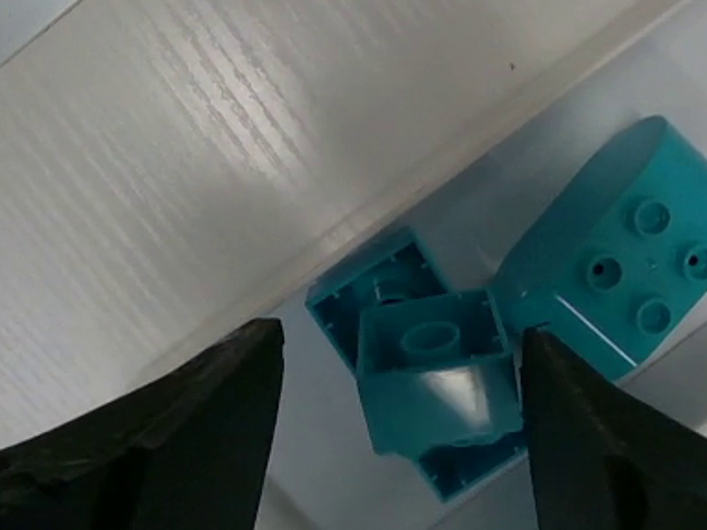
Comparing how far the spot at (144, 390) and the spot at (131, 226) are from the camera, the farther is the spot at (131, 226).
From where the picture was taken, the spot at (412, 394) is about 16 centimeters away.
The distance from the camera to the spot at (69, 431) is 9 centimeters.
